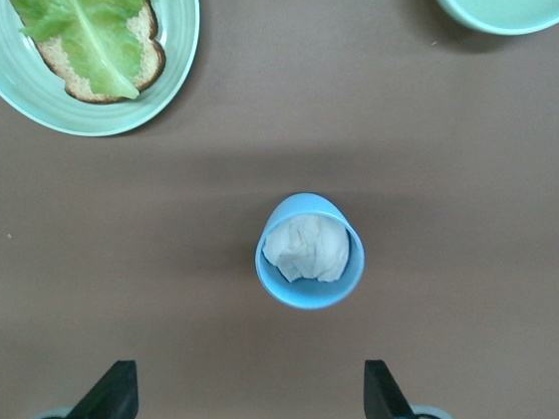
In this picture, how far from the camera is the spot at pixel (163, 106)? Looking through the camera, the spot at pixel (163, 106) is about 13.0 in away.
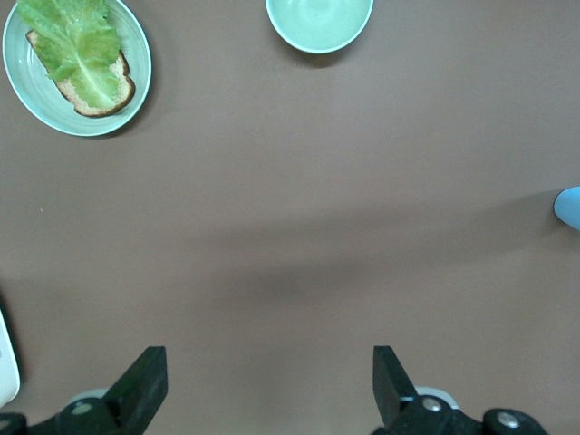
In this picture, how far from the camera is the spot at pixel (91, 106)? Looking through the camera, the spot at pixel (91, 106) is about 19.1 in away.
